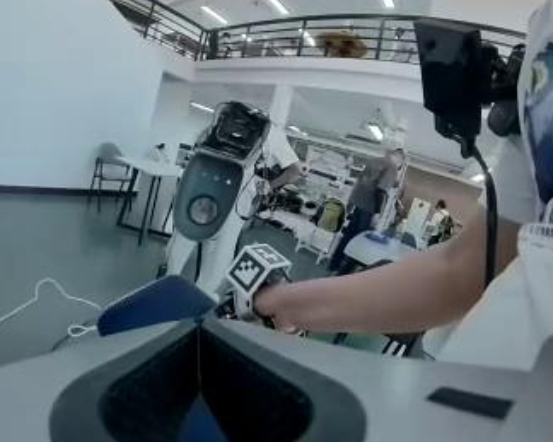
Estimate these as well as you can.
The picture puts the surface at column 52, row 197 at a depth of 7.7 feet.
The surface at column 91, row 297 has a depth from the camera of 4.4 feet.
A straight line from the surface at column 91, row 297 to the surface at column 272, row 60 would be 15.0 feet long.
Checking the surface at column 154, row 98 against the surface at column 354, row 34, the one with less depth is the surface at column 154, row 98.
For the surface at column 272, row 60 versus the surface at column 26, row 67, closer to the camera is the surface at column 26, row 67.
